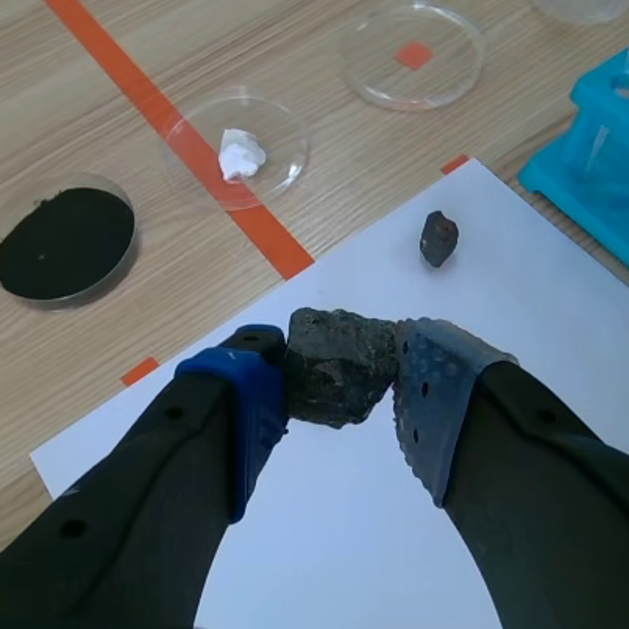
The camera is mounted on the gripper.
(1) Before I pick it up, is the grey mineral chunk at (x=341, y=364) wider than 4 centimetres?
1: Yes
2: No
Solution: 2
